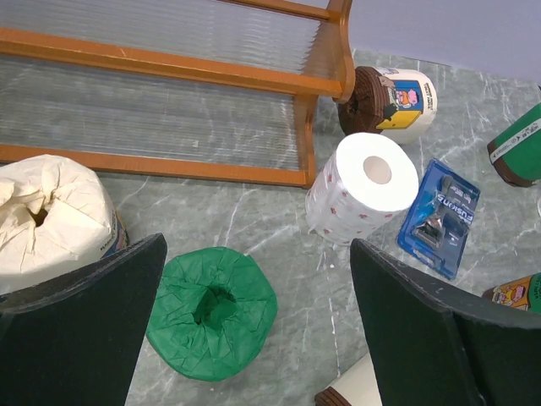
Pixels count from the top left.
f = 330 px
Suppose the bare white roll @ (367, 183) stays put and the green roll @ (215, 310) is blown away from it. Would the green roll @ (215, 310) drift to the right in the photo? no
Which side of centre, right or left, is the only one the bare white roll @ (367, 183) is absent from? left
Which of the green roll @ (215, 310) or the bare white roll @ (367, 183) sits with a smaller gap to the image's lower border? the green roll
